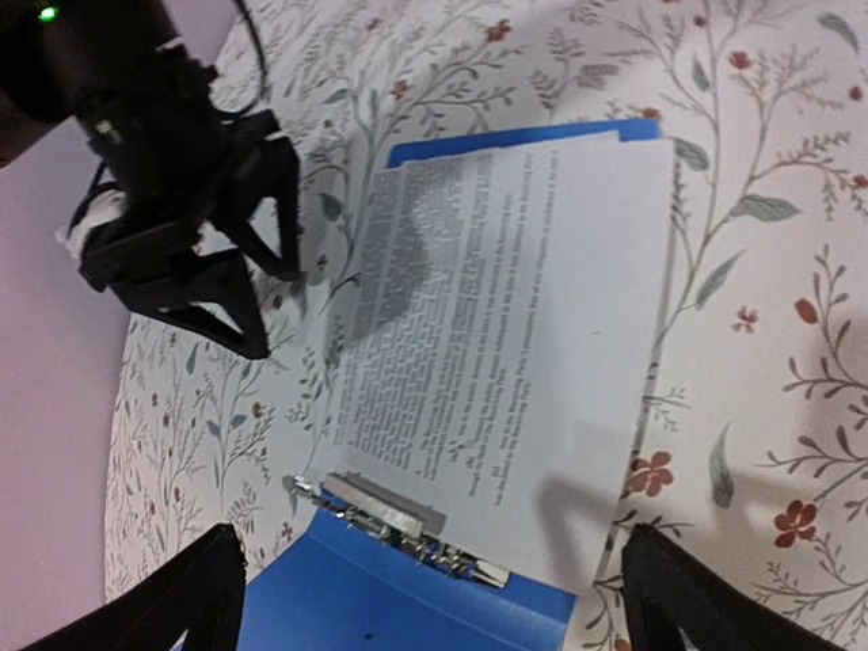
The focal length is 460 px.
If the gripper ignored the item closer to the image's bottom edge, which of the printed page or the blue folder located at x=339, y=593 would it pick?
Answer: the printed page
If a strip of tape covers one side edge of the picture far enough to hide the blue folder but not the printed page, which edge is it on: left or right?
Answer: left
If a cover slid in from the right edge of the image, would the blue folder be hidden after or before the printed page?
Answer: after
